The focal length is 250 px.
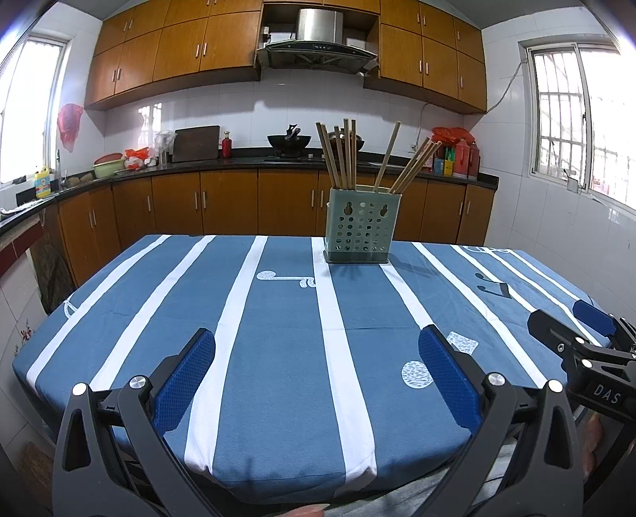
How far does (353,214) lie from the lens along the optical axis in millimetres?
433

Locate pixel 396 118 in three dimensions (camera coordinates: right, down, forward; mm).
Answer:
(708, -1258, 1871)

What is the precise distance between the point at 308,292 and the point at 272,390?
0.184m

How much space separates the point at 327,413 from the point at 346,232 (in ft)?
1.063

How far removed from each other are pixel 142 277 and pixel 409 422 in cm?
45.4

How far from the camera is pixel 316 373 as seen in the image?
0.759ft

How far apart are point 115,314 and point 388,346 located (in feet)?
1.245

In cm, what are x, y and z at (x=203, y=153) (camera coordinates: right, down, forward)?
(-94.2, -86.8, 174.3)

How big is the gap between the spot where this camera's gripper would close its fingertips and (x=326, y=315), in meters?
0.197

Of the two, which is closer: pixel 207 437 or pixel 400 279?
pixel 207 437

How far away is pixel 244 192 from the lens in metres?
1.454

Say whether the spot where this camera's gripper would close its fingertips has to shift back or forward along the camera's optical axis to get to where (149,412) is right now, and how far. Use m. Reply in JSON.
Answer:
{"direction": "back", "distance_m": 0.077}

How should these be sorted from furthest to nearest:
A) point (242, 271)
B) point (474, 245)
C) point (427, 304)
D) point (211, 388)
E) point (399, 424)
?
point (474, 245)
point (242, 271)
point (427, 304)
point (211, 388)
point (399, 424)

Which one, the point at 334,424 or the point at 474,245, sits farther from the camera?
the point at 474,245

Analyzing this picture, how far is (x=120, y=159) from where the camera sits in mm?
1474

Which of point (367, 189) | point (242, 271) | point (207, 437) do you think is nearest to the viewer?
point (207, 437)

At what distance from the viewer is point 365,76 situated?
163.7 cm

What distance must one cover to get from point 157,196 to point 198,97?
38.55 inches

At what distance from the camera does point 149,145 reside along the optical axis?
1661 mm

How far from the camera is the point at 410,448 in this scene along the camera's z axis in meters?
0.150

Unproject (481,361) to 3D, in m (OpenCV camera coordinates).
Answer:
(0.205, 0.129, 0.238)

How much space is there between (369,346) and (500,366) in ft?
0.596

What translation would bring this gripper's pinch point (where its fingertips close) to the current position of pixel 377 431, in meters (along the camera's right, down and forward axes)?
(0.052, 0.114, 0.039)

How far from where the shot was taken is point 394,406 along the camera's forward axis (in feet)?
0.635

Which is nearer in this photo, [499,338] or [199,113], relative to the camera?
[499,338]

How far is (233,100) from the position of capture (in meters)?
1.651

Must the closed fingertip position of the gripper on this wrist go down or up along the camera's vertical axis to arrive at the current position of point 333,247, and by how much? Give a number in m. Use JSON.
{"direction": "up", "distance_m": 0.055}
